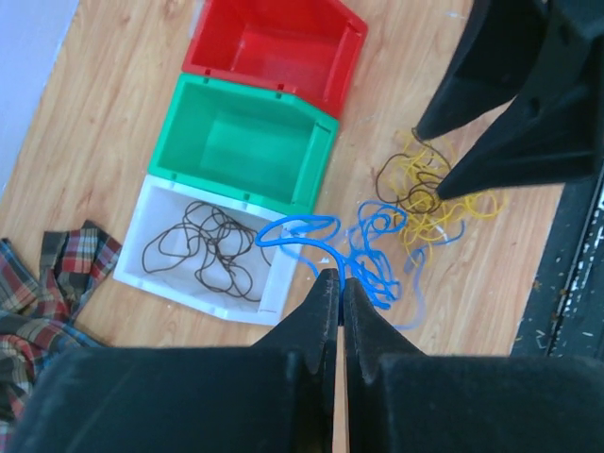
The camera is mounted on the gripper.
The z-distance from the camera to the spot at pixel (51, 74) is 63 cm.
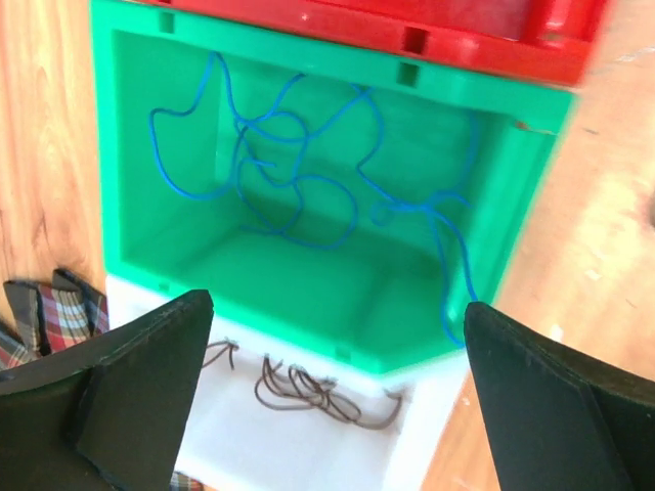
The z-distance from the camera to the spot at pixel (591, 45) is 15 cm.
